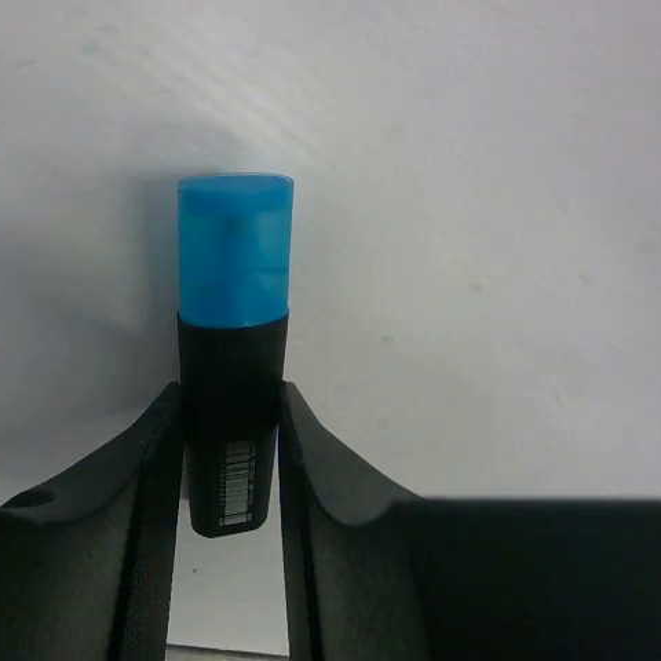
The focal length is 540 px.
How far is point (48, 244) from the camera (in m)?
0.130
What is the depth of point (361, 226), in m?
0.157
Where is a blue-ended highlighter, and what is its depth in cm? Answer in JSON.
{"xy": [234, 216], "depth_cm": 11.2}
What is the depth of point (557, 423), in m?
0.220
